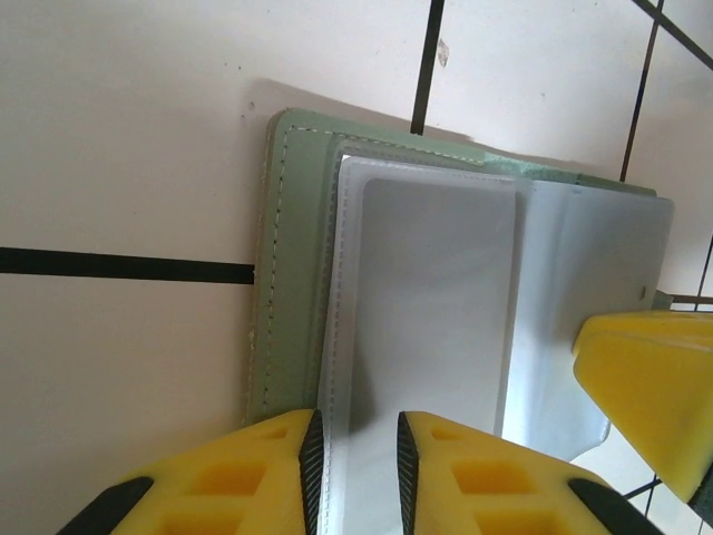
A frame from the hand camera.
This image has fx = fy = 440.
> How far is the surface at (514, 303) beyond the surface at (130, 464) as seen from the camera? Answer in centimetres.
By about 4.0 centimetres.
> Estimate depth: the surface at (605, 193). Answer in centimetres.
Its depth is about 13.3 centimetres.
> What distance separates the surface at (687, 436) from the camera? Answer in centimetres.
The surface at (687, 436) sits about 9.6 centimetres away.
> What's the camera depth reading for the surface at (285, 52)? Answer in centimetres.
It's about 8.3 centimetres away.
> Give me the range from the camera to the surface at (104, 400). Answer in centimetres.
It's roughly 7.7 centimetres from the lens.
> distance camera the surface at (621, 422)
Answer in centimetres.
About 11.0 centimetres from the camera.
